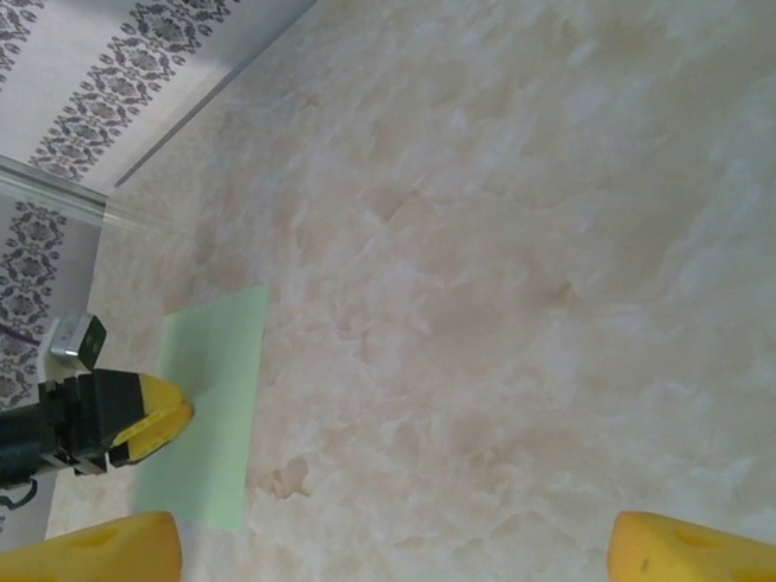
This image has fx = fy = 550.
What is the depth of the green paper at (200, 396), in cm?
48.2
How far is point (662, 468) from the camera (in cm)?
21.4
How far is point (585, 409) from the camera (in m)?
0.24
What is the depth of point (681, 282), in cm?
22.4
